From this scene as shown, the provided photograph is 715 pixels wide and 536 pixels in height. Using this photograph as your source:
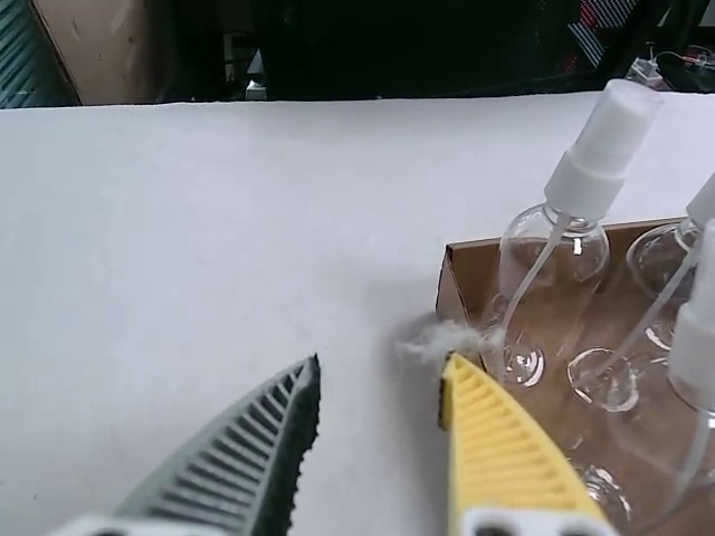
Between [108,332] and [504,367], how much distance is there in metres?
0.211

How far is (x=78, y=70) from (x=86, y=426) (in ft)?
3.193

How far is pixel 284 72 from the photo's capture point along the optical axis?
0.630m

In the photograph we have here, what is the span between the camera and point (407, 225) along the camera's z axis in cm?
33.5

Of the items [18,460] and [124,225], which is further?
[124,225]

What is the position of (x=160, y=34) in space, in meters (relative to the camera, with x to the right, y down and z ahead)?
(-0.510, -0.608, 1.308)

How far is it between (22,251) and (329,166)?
8.22 inches

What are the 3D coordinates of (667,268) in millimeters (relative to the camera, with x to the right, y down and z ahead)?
(117, 0, 191)

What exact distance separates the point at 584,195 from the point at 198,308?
0.210m

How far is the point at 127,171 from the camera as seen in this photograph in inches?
14.80

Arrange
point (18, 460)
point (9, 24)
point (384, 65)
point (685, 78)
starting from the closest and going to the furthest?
point (18, 460), point (384, 65), point (9, 24), point (685, 78)

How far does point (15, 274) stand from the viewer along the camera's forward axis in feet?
1.007

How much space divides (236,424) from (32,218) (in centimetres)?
31.7

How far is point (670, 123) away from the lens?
0.392m

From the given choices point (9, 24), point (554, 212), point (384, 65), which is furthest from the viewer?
point (9, 24)

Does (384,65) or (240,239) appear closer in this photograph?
(240,239)

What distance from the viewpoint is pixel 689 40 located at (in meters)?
1.652

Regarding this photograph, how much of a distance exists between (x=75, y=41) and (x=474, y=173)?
3.121 ft

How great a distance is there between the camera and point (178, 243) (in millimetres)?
325

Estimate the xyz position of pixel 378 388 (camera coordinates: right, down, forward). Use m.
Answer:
(0.010, 0.060, 0.255)

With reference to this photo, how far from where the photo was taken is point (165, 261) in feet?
1.031

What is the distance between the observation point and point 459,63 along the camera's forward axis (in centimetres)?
56.2
